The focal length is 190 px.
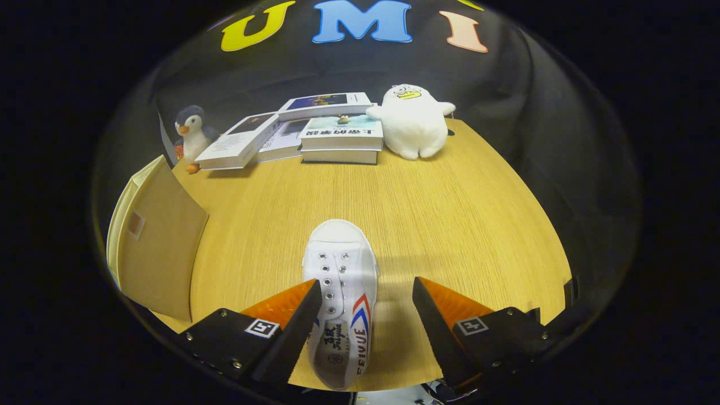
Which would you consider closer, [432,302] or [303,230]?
[432,302]

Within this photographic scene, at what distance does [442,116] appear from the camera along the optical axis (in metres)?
0.34

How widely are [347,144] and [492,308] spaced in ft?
1.33

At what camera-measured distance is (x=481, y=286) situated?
0.20 meters

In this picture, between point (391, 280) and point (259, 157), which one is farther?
point (259, 157)

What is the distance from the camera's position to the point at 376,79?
1.844 feet

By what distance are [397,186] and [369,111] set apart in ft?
0.70

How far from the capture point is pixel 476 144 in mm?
451

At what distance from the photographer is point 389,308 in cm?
19.4

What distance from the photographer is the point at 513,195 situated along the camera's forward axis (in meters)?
0.31

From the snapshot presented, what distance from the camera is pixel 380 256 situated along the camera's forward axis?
9.61 inches

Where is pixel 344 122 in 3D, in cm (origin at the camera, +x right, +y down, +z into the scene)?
(-3.5, -20.5, 38.2)

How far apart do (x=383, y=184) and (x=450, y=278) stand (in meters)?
0.21

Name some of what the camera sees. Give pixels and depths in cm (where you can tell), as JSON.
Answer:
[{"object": "wooden table", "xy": [452, 214], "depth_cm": 28.4}, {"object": "cardboard box", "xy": [153, 243]}, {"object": "white shoe", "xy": [340, 294], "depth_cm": 16.3}]

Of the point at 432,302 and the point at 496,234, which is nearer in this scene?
the point at 432,302

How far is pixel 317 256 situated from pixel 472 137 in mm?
586

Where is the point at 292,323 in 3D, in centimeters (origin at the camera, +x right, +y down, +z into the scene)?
(-3.9, 7.6, 7.7)

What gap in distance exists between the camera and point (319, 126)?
14.66 inches
